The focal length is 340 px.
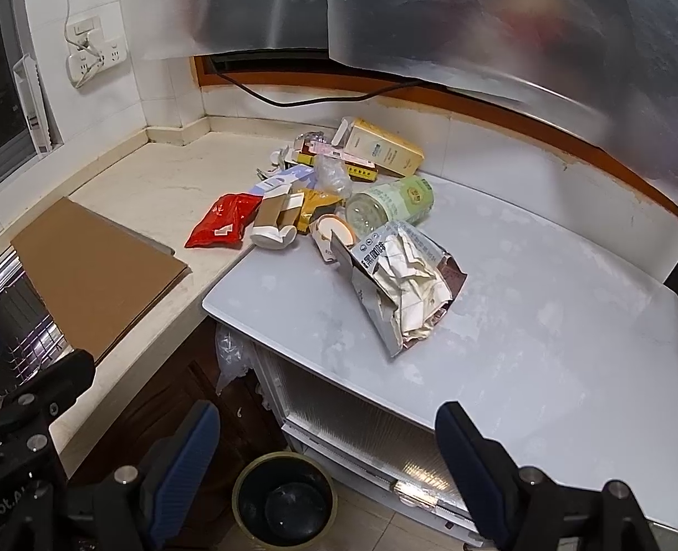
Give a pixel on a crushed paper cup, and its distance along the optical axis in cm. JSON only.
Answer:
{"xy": [276, 222], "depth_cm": 36.3}

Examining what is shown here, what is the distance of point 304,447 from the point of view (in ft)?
2.424

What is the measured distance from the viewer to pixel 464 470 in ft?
0.273

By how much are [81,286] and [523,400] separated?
52.7cm

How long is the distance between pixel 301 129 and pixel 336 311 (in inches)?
16.66

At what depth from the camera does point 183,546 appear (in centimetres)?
50.6

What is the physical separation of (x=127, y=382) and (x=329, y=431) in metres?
0.346

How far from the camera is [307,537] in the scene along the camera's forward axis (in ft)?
2.270

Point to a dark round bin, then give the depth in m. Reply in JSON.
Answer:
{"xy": [284, 498], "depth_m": 0.771}

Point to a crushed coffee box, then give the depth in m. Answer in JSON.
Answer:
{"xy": [402, 282], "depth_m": 0.284}

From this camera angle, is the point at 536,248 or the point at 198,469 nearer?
the point at 198,469

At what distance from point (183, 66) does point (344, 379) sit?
2.347ft

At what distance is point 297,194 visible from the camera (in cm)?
40.8

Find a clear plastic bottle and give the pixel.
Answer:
[391, 204]

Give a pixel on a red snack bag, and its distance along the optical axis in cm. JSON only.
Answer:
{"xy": [226, 221], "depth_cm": 41.0}

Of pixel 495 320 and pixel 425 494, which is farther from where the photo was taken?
pixel 425 494

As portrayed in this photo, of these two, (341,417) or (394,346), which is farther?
(341,417)

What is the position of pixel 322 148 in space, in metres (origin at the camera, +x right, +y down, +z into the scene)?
(-0.023, -0.195, 0.497)

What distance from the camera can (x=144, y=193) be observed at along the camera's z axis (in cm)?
52.7

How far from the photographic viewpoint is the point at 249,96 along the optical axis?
0.611 meters

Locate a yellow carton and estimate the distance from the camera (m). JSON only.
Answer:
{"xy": [382, 147], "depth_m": 0.483}

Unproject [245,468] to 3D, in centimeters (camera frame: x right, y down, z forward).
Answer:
(-21.0, 43.2, 65.7)

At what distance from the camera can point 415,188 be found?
0.399m
